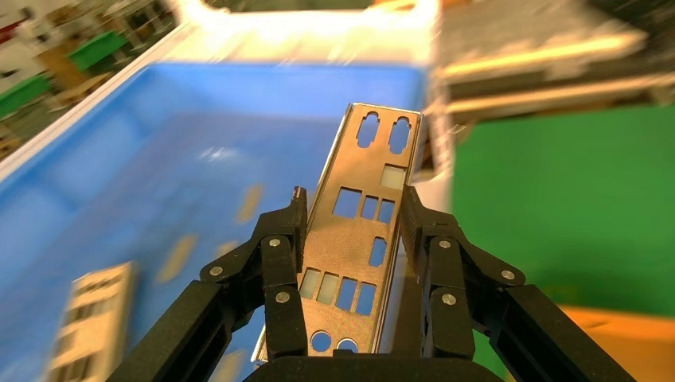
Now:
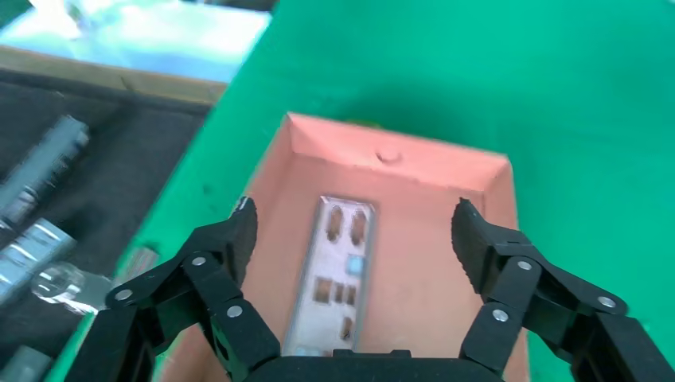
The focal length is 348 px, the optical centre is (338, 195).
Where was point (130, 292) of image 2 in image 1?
on the gripper
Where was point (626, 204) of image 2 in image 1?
out of view
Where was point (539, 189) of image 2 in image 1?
out of view
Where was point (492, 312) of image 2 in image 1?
on the gripper
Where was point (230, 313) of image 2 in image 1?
on the gripper
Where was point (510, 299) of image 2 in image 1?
on the gripper
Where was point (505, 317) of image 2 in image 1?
on the gripper
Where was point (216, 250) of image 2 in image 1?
on the gripper
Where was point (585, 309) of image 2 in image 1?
on the gripper
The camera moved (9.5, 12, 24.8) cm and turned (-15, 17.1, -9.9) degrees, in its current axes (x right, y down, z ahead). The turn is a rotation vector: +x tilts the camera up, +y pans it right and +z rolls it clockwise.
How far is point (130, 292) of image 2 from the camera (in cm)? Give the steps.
Same point in image 1: it moves with the camera, so can't triangulate
Depth by eye: about 9.8 cm
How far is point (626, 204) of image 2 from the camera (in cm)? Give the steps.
Same point in image 1: out of view, so can't triangulate
Depth by eye: about 36.0 cm
